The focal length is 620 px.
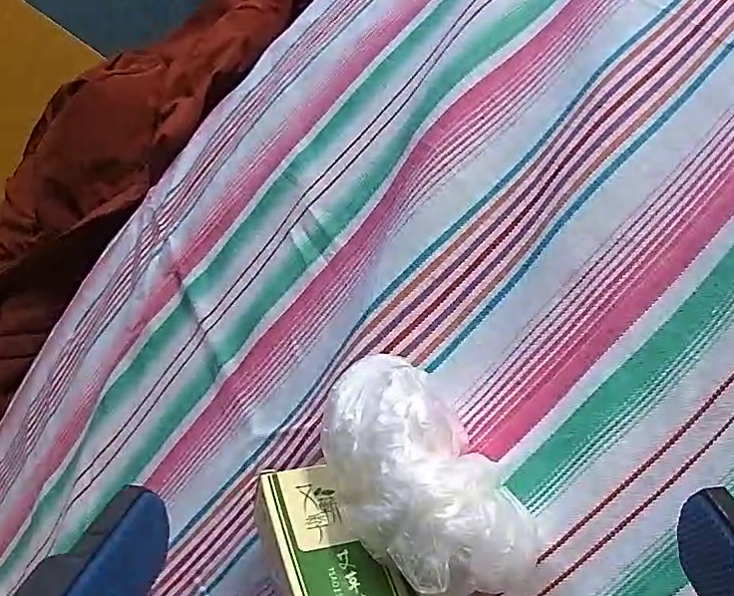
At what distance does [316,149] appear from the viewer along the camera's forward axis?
10.93 inches

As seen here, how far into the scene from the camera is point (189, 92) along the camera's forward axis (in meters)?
0.434

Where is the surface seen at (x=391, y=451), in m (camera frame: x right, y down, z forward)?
(0.006, 0.039, 0.152)

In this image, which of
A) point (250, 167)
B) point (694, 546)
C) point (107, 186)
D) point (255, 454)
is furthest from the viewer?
point (107, 186)

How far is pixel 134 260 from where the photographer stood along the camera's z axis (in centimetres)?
35.4

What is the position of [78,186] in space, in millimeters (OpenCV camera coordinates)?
(-239, -91, 462)

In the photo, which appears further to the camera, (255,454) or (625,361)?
(255,454)

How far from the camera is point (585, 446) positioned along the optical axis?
15.6cm

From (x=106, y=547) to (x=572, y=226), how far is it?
15.5 centimetres

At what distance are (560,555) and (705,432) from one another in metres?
0.051

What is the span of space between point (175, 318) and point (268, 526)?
6.31 inches

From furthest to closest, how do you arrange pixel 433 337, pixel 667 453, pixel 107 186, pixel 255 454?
pixel 107 186 → pixel 255 454 → pixel 433 337 → pixel 667 453

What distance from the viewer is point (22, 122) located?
0.771 metres

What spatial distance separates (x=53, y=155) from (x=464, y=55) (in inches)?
15.01

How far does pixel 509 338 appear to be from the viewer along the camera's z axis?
0.603ft

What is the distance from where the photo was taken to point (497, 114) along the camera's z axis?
21.7 cm

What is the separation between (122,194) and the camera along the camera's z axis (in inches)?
17.05

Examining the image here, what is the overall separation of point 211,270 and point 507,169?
0.156 m

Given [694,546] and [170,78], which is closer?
[694,546]

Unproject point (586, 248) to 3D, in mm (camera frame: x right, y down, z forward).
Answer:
(66, -15, 177)

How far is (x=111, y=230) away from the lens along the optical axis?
16.83 inches

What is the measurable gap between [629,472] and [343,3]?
280 millimetres

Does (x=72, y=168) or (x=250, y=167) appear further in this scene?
(x=72, y=168)
